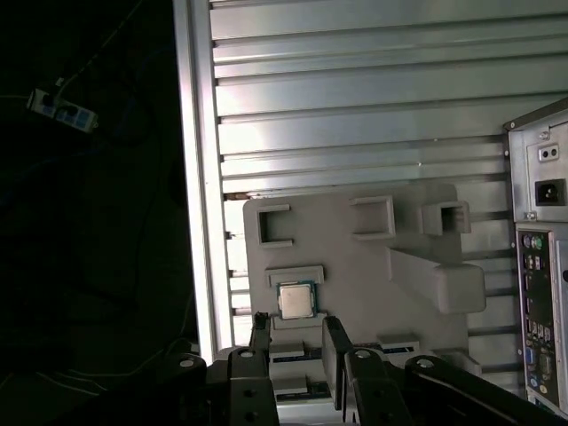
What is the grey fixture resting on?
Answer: The metal table
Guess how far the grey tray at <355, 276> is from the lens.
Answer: About 35.7 centimetres from the camera.
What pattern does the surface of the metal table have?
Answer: It has long parallel grooves and ridges running across it.
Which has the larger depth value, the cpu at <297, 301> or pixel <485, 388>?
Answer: The cpu at <297, 301> is more distant.
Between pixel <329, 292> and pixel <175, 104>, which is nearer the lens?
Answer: That would be pixel <329, 292>.
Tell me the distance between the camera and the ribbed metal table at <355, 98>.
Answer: Estimated at 36.2 centimetres.
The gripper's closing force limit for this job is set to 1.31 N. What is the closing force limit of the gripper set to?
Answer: The gripper's closing force limit is set to 1.31 N.
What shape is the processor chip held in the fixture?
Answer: The processor chip is roughly square.
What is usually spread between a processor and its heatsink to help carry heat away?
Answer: Thermal paste
